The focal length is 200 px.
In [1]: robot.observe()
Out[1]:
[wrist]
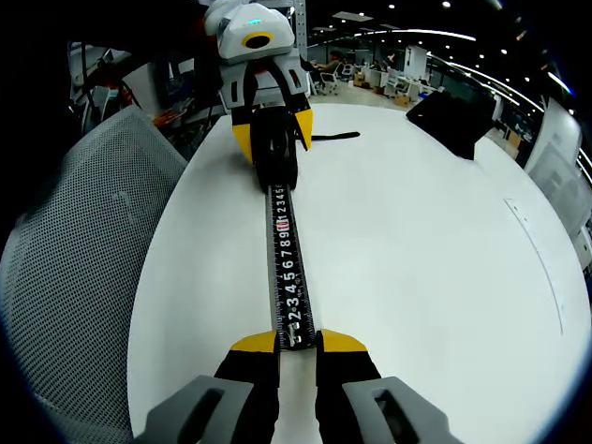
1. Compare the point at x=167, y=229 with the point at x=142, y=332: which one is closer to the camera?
The point at x=142, y=332.
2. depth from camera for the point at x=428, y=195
About 21.1 cm.
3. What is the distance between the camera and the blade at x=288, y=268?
About 14.5 cm.
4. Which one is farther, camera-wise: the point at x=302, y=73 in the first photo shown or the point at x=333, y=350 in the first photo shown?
The point at x=302, y=73 in the first photo shown.
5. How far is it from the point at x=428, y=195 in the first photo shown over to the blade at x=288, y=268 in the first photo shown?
About 19.8 cm.
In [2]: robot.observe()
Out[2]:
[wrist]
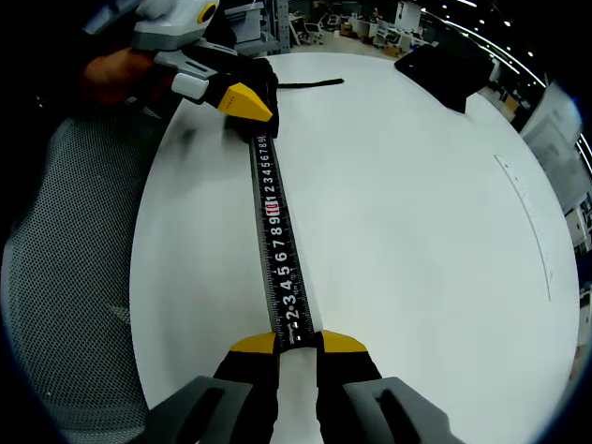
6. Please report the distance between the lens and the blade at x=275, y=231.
About 14.0 cm.
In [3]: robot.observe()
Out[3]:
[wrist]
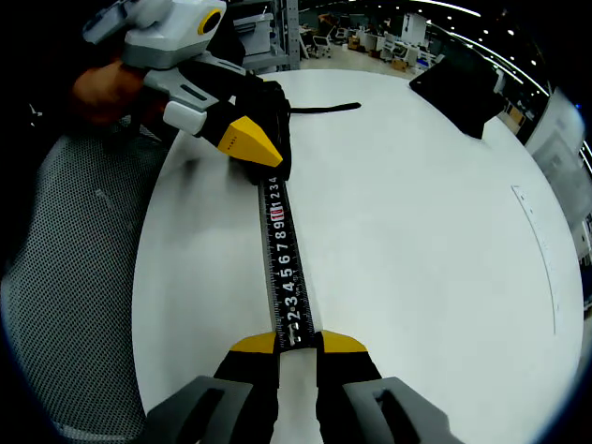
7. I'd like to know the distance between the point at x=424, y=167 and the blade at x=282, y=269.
About 20.3 cm.
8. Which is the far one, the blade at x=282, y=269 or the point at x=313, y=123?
The point at x=313, y=123.
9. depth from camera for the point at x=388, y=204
About 17.3 cm.
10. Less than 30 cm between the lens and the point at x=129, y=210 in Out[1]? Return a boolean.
True
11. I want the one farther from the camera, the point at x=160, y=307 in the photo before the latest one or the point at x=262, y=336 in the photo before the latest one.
The point at x=160, y=307 in the photo before the latest one.
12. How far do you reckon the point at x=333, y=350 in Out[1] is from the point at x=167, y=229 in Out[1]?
About 21.2 cm.
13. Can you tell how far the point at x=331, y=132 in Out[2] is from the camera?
About 20.8 cm.
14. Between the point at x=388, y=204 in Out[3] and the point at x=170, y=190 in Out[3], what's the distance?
About 23.9 cm.
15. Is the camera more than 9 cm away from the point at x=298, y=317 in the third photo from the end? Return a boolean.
True
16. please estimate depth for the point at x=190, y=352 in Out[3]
About 11.5 cm.
